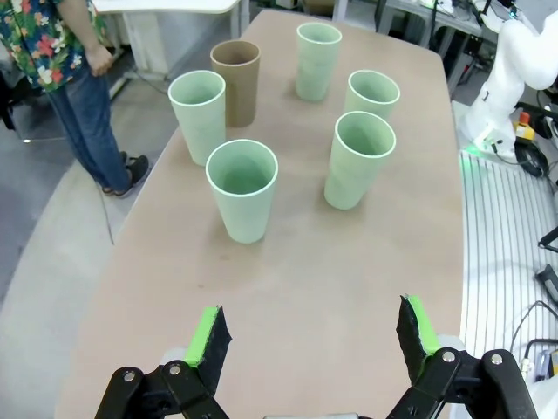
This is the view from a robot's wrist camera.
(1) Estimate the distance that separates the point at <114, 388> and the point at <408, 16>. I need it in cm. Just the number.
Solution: 280.0
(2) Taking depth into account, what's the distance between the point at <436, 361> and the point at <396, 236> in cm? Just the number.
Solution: 47.1
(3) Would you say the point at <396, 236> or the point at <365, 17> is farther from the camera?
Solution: point at <365, 17>
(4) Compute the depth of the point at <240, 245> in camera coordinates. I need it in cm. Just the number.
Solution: 50.1
